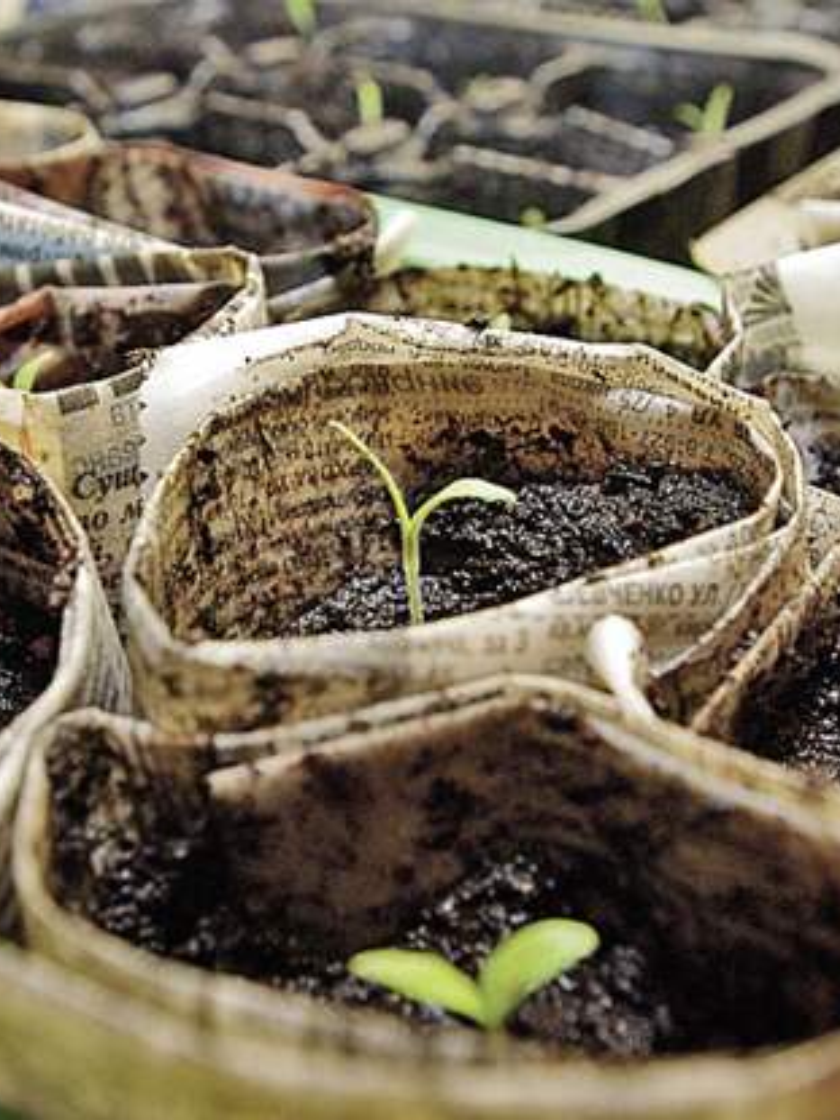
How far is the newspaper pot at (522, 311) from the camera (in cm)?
29.2
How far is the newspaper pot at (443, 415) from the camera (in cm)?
23.3
